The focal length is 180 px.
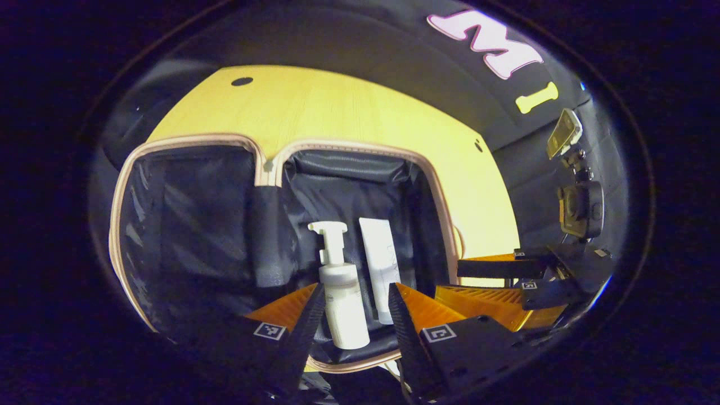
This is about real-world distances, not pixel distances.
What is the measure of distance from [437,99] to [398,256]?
1.811 ft

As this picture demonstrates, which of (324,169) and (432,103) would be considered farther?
(432,103)

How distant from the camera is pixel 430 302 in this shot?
0.103 metres

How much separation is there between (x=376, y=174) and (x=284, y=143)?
157mm

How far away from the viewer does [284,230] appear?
174 mm

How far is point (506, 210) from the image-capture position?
0.533 metres

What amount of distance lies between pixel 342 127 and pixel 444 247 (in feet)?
0.962

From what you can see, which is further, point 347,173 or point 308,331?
point 347,173

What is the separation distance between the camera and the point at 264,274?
0.144 meters

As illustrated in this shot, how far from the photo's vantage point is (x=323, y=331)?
164 millimetres

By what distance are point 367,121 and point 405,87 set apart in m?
0.232

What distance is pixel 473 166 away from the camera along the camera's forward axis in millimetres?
491

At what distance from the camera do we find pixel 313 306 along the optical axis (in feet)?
0.336

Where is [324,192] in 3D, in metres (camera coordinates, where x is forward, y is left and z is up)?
(0.241, 0.053, 0.022)

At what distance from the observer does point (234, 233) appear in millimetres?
158

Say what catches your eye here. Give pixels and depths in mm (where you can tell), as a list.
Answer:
- white tube (381, 264): 227 mm
- suitcase (188, 138)
- white pump bottle (343, 301): 161 mm
- case (191, 225)

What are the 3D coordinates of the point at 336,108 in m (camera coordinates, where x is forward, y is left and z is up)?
(0.330, 0.059, 0.235)
